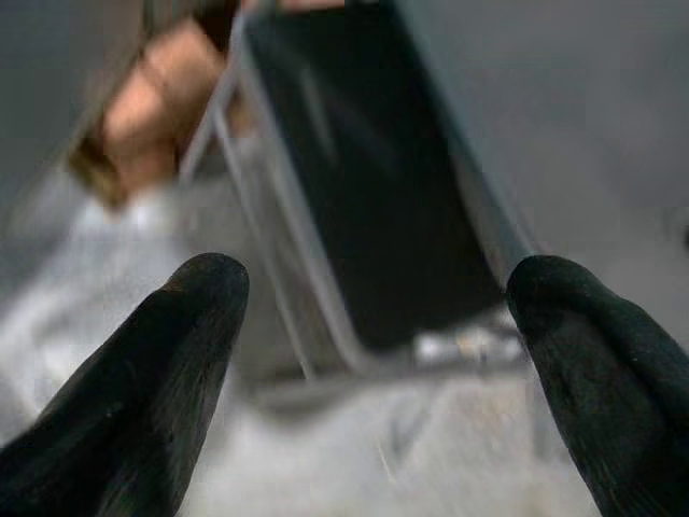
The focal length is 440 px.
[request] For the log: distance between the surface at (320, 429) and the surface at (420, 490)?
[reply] 21.3 cm
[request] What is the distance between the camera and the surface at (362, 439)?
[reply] 74.0 cm
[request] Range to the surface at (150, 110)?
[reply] 57.5 cm
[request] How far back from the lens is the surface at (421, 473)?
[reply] 76.2 cm
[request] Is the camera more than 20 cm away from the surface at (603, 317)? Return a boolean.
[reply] False
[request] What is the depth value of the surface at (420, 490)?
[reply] 75.4 cm
